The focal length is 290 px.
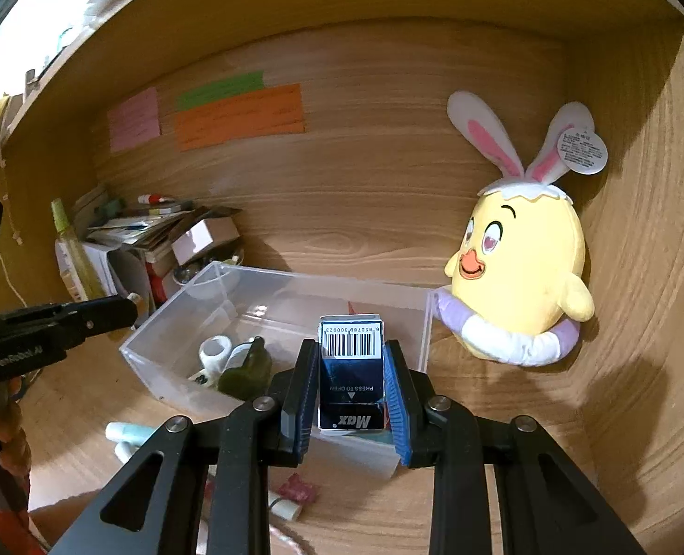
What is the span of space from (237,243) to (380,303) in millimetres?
241

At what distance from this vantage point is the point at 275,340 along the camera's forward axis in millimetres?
322

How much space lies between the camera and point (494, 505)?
0.461ft

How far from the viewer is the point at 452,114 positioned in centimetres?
25.7

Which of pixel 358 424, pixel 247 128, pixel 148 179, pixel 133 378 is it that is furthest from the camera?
pixel 148 179

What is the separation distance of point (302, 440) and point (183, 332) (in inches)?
10.65

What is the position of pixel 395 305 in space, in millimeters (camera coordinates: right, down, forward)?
(53, 28, 281)

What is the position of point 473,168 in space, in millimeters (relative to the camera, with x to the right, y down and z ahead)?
(153, -127, 295)

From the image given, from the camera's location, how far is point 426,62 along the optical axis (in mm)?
241

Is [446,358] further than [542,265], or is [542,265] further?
[446,358]

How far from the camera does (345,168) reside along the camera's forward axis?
33.2 centimetres

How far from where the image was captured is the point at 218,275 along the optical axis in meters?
0.33

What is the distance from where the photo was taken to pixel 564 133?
18.6 centimetres

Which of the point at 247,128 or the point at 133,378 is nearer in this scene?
the point at 133,378

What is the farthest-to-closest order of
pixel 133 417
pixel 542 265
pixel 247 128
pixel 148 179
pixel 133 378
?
pixel 148 179 > pixel 247 128 > pixel 133 378 > pixel 133 417 > pixel 542 265

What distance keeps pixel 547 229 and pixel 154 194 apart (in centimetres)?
53.9

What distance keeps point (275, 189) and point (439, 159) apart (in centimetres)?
21.3

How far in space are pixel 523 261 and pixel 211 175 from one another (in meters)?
0.40

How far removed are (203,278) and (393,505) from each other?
0.30 meters

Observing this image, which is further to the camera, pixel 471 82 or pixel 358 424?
pixel 471 82

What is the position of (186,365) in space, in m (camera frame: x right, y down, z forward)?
(-0.174, 0.097, 0.277)

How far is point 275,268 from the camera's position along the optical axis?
1.403ft

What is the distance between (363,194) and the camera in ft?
1.13
